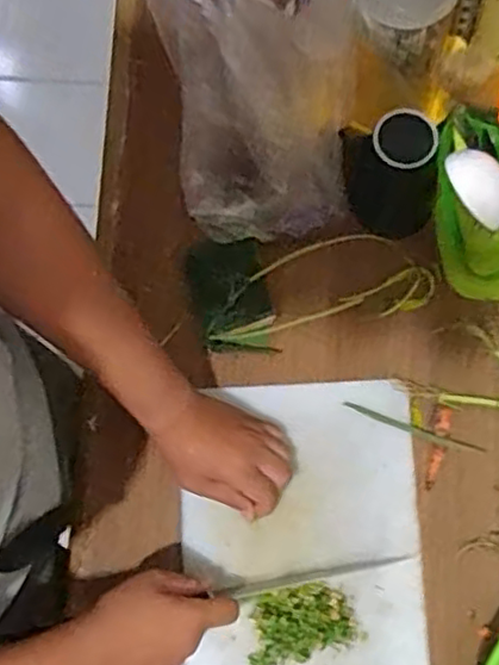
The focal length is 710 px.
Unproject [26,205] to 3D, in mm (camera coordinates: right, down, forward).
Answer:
(-135, -74, 472)

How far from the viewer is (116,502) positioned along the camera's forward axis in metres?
0.70

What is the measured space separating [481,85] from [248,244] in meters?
0.27

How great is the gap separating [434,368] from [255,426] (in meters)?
0.19

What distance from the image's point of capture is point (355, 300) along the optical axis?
0.73 metres

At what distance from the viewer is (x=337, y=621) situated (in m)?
0.62

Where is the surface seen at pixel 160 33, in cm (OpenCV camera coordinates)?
(-7.7, -26.6, 71.3)

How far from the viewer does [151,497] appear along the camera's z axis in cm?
71.1

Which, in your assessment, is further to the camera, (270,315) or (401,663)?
(270,315)

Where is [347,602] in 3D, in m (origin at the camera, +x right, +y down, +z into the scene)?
(0.091, 0.254, 0.631)

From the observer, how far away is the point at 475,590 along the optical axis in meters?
0.63

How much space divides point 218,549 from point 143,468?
113mm

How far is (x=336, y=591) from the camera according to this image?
63.3 centimetres

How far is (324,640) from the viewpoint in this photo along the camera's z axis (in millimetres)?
619

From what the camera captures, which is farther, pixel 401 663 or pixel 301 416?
pixel 301 416

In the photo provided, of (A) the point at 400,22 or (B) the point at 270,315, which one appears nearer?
(A) the point at 400,22

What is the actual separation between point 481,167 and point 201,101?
278 mm

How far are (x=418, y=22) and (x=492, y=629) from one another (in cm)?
54.5

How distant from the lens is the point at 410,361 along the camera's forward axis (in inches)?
27.66

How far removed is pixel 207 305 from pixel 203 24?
0.25 m

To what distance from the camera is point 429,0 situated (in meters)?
0.64
